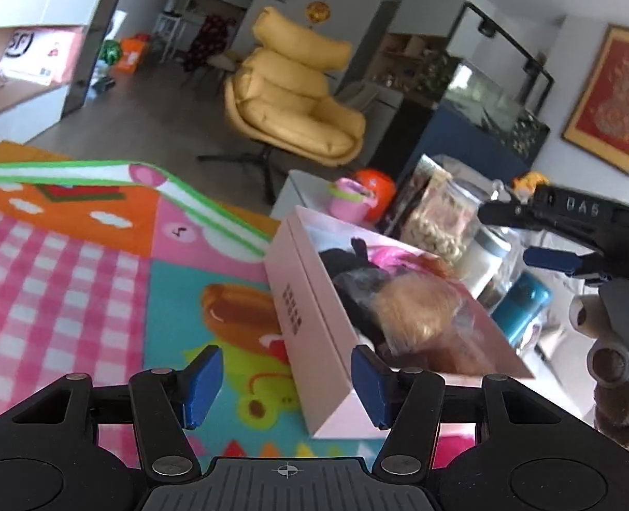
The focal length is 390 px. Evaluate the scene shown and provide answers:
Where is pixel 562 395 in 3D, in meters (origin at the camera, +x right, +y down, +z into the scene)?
(0.590, 0.324, 0.734)

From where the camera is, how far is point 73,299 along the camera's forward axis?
0.217 m

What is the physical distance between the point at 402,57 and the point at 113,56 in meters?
3.279

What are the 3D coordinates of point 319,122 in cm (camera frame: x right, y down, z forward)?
(3.6, -73.3, 205.2)

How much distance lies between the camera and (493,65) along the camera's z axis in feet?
9.923

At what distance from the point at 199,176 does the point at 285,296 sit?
1.723m

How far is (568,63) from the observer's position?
7.233ft

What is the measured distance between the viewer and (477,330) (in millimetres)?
343

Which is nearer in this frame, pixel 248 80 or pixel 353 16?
pixel 248 80

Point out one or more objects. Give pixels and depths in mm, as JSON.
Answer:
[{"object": "open pink box", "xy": [311, 332], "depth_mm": 254}, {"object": "colourful play mat", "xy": [26, 280], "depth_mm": 204}, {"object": "wrapped bun", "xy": [420, 314], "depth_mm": 248}]

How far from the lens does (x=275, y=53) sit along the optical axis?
6.829 feet

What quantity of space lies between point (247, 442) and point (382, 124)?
373.4 cm

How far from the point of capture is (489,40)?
3.129 meters

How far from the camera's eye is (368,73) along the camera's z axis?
4634 mm

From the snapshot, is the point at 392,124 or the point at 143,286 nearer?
the point at 143,286

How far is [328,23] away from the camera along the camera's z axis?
4761 mm

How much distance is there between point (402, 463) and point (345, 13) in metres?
5.813

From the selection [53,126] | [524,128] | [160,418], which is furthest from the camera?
[524,128]
